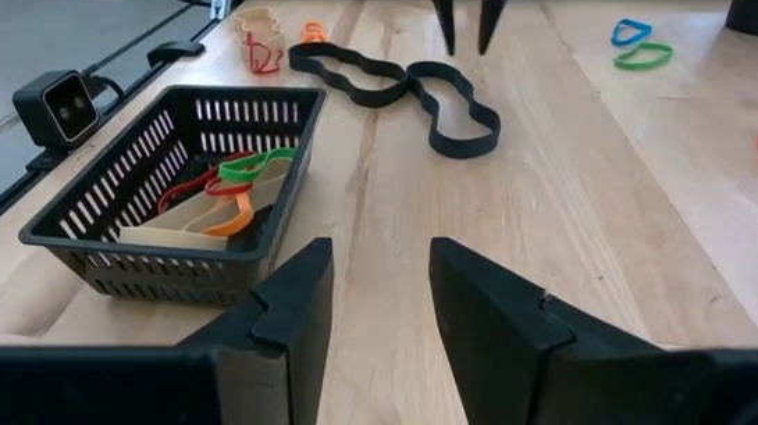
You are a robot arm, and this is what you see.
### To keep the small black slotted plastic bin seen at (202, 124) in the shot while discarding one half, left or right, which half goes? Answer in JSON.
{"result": "right"}

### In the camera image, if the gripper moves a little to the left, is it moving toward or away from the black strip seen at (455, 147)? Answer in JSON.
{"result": "away from"}

